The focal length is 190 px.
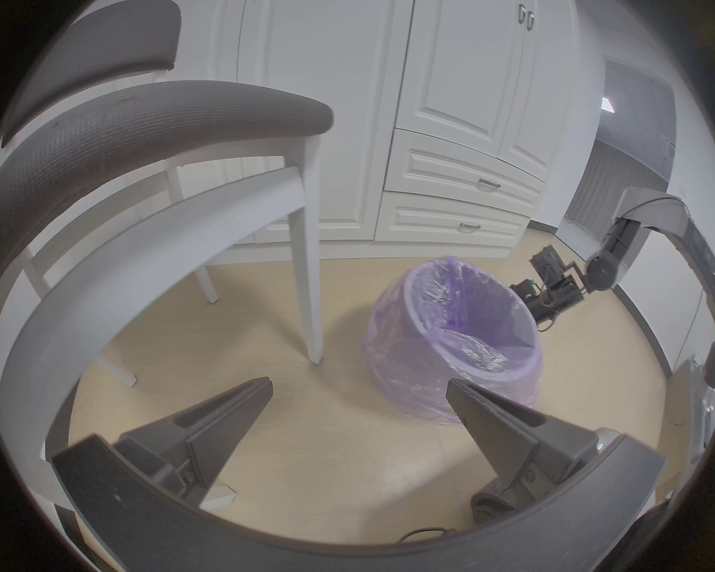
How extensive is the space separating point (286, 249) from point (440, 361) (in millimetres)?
593

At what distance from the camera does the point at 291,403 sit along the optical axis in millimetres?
340

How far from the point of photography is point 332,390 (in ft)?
1.218

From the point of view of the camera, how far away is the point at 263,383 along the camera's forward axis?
8.6 cm

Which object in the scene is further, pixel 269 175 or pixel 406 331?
pixel 406 331

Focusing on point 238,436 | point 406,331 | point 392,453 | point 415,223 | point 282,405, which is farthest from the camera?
point 415,223

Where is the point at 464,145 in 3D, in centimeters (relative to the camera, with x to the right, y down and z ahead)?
(33.3, -43.7, 46.5)

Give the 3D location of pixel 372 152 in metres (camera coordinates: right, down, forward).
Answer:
(0.044, -0.366, 0.461)

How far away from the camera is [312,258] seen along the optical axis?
0.733 ft

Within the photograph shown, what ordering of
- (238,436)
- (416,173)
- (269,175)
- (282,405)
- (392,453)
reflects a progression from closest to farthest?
(238,436), (269,175), (392,453), (282,405), (416,173)

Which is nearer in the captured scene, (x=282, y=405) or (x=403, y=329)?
(x=403, y=329)

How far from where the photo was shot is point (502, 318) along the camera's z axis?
11.14 inches

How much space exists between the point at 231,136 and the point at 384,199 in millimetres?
559

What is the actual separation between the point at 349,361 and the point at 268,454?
25.5 cm

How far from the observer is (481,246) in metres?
0.794

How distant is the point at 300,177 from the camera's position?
0.508 feet

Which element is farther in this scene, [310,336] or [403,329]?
[310,336]

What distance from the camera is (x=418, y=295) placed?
0.882ft

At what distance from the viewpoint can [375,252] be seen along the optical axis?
0.719 metres

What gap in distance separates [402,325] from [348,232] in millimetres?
460

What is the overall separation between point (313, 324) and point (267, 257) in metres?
0.443

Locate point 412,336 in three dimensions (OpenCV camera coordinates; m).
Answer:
(0.067, 0.060, 0.222)

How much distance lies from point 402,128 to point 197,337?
0.774 meters
